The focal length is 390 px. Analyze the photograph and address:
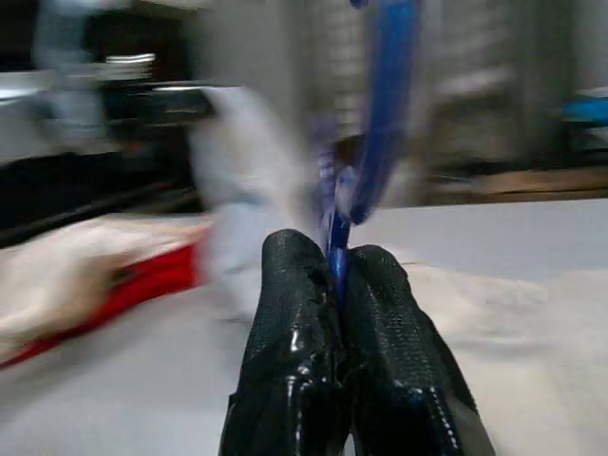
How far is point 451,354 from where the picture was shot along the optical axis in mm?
65

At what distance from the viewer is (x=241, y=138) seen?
0.998ft

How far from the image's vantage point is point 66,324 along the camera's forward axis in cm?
47.4

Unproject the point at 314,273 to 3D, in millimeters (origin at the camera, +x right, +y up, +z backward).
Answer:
(2, -9, -75)

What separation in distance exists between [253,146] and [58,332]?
0.381 m

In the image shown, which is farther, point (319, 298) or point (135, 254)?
point (135, 254)

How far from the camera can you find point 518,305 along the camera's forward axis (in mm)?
267

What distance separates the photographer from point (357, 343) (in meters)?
0.066

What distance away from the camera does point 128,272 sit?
1.813 feet

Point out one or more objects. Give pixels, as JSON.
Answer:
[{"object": "blue bar", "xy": [380, 104]}]

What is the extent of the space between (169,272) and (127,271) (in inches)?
2.23

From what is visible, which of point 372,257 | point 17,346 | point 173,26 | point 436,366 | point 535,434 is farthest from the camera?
point 173,26

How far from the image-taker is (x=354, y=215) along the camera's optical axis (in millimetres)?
83

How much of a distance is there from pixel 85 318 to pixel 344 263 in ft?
1.672

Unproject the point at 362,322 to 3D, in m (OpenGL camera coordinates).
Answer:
(0.010, -0.017, -0.067)

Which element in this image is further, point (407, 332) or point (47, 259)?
point (47, 259)

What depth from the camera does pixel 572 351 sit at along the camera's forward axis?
8.81 inches

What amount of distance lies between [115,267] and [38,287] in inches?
3.57
